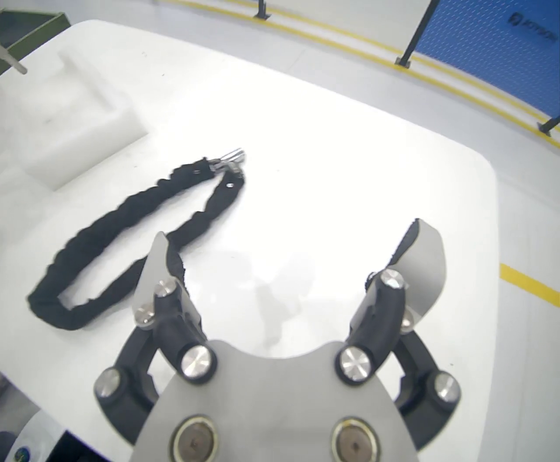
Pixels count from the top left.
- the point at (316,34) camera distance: 191 cm
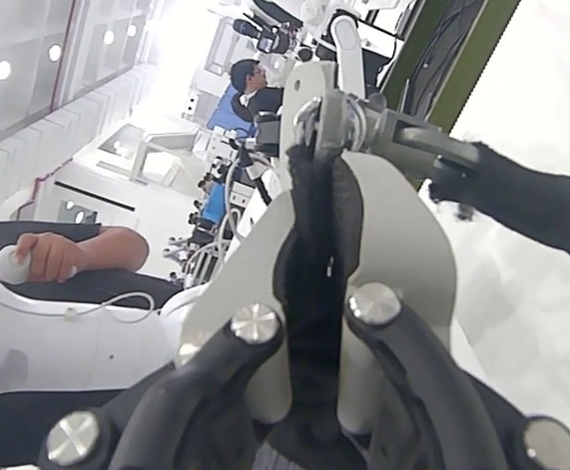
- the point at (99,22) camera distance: 618 cm
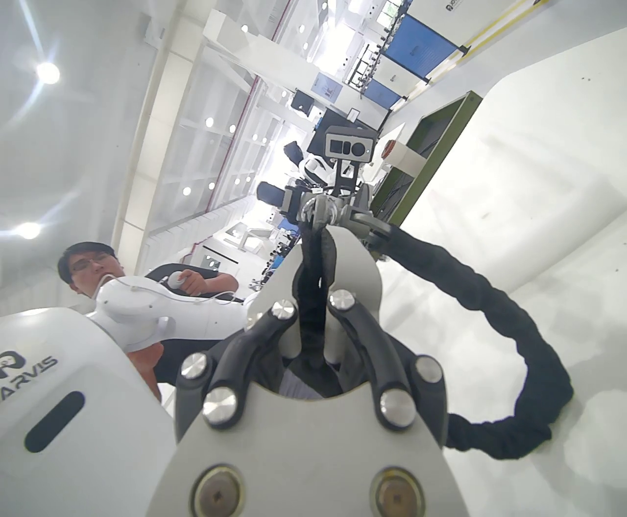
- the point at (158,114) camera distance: 362 cm
